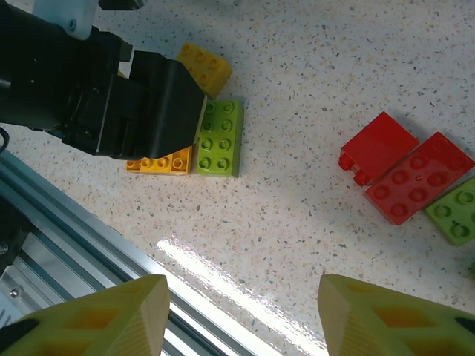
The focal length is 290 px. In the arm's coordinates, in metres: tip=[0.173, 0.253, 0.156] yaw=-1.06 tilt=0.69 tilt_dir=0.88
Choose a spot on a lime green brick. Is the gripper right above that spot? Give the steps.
Lime green brick: pixel (221, 126)
Going straight down, the gripper lands at: (295, 255)
Offset right in the image ≈ -0.052 m
Offset up in the image ≈ 0.105 m
Image right, in the arm's axes = (cos(yaw), sin(yaw)) = (cos(-1.06), sin(-1.06)) = (0.489, -0.872)
Image up, in the arm's axes = (-sin(yaw), cos(yaw)) = (0.872, 0.489)
Move = offset right × image right + offset up × image up = -0.052 × (0.489, -0.872) + 0.105 × (0.872, 0.489) = (0.066, 0.097) m
New position = tip + move = (0.173, 0.253) + (0.066, 0.097) = (0.239, 0.350) m
Length of the move = √(0.066² + 0.097²) = 0.117 m
Lined up (within 0.02 m)? 0.117 ≥ 0.02, so no
